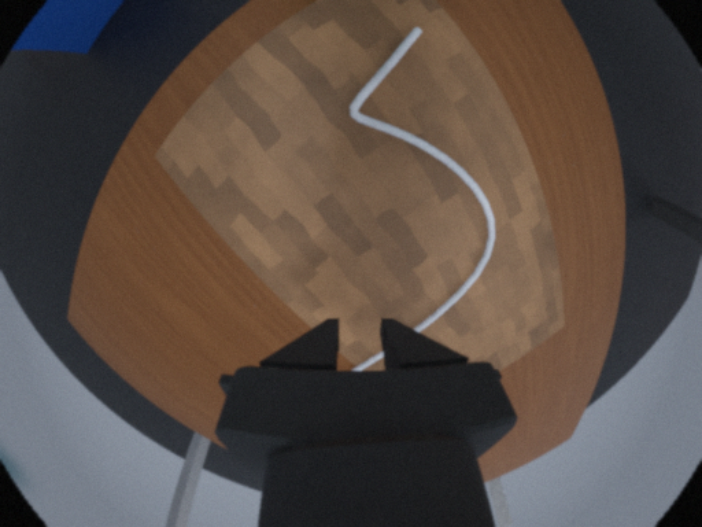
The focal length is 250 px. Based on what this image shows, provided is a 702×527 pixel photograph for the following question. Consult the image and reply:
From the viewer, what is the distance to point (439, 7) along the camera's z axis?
11.8cm

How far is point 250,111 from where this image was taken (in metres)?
0.162

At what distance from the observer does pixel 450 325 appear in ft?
0.866

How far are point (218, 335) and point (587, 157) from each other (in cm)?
48.5

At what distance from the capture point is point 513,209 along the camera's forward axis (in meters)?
0.201

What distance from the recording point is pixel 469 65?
14.3 cm

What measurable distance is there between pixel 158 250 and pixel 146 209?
4.8 cm

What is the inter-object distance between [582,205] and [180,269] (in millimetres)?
461

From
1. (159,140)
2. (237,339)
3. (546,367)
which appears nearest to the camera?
(159,140)

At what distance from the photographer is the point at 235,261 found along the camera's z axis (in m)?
0.224

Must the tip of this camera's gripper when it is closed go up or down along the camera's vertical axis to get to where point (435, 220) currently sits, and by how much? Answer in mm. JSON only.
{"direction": "up", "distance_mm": 72}

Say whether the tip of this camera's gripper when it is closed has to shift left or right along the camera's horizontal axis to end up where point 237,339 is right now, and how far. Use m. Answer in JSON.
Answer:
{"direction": "left", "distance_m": 0.142}

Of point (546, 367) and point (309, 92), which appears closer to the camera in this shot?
point (309, 92)

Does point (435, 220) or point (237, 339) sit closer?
point (435, 220)

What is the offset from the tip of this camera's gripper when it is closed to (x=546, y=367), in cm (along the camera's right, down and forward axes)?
(35.3, 15.6, 19.6)

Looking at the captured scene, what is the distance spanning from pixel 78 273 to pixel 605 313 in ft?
2.997

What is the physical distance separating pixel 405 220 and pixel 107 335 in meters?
0.525

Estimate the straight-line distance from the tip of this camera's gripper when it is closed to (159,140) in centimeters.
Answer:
23.8

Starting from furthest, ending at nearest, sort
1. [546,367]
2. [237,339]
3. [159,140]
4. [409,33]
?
[546,367] > [237,339] > [159,140] > [409,33]

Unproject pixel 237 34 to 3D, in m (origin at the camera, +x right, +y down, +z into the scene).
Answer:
(-0.093, -0.187, 0.128)

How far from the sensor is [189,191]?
0.619ft

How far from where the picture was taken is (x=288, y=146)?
177 millimetres

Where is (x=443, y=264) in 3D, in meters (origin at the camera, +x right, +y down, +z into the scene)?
(0.088, 0.001, 0.227)

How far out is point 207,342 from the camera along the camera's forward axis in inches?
10.88

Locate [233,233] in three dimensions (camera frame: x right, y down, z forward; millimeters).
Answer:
(-107, -27, 209)

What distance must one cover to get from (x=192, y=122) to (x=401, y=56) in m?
0.178

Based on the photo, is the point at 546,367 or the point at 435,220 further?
the point at 546,367
